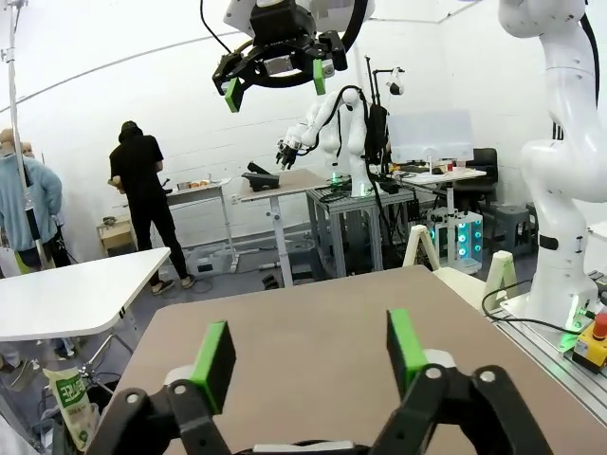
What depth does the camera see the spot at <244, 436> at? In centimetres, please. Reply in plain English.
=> In camera coordinates, the spot at <244, 436> has a depth of 35.0 cm.
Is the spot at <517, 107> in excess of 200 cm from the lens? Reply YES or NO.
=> YES.
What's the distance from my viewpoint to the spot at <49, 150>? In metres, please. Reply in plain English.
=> From the lens, the spot at <49, 150> is about 3.523 m away.
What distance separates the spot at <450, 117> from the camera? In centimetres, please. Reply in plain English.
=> From where the picture was taken, the spot at <450, 117> is about 226.6 cm away.
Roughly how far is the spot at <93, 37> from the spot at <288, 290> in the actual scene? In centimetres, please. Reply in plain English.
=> Taking depth into account, the spot at <93, 37> and the spot at <288, 290> are 453.8 cm apart.
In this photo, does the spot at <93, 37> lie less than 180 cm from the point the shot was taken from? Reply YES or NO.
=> NO.
